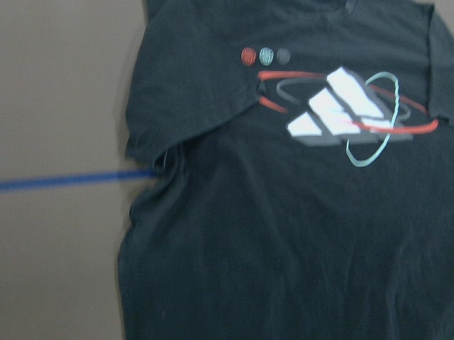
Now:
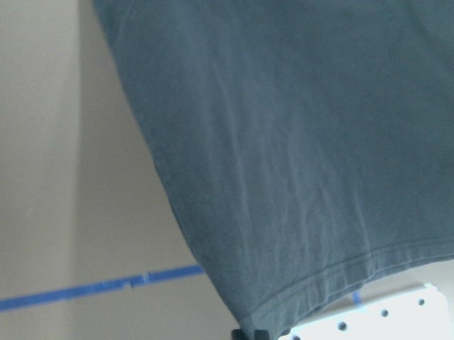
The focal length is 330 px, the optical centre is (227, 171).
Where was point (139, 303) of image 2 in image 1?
out of view
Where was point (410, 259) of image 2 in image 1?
out of view
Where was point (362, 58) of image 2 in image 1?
out of view
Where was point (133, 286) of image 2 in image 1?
out of view
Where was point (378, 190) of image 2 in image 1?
out of view
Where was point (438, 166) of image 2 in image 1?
out of view
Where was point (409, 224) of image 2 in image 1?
out of view
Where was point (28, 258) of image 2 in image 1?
out of view
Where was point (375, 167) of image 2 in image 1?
out of view
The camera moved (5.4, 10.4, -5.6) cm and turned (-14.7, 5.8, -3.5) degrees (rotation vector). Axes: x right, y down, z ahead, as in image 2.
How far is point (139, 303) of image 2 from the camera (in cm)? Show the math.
In image 1: out of view, so can't triangulate
Estimated depth: about 30.7 cm
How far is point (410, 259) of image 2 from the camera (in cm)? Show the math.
In image 1: out of view, so can't triangulate
Estimated depth: about 32.4 cm
